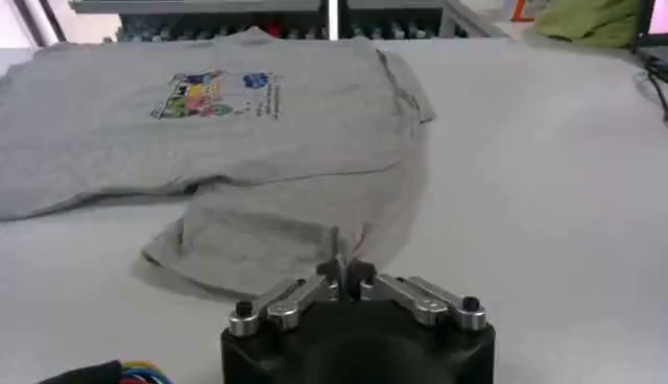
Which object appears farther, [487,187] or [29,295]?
[487,187]

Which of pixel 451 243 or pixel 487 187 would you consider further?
pixel 487 187

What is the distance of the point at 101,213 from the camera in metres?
0.29

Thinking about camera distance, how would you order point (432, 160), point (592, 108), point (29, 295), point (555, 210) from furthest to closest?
point (592, 108) > point (432, 160) > point (555, 210) > point (29, 295)

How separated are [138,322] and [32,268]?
0.10 metres

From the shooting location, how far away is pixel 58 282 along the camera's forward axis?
240mm

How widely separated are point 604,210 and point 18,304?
439 mm

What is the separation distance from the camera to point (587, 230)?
0.27 meters

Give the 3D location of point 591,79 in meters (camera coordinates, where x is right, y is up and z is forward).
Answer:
(0.332, 0.156, 0.448)

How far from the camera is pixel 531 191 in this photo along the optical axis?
297 millimetres

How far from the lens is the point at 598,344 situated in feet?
0.66

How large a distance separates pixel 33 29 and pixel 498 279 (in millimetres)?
2564

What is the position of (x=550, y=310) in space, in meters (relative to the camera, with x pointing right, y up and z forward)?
(0.136, -0.071, 0.219)

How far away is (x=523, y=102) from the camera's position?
409mm

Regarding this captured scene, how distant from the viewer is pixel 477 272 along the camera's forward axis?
9.42 inches

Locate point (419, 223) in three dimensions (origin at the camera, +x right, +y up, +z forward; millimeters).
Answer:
(64, -20, 275)

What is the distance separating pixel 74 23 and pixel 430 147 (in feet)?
4.93

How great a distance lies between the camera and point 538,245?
0.26 m

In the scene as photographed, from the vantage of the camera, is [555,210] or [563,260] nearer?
[563,260]

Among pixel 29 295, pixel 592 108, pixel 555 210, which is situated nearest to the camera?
pixel 29 295

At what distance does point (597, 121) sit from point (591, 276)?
227mm

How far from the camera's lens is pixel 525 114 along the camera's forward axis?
0.39 metres

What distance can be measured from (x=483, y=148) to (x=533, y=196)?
74 millimetres
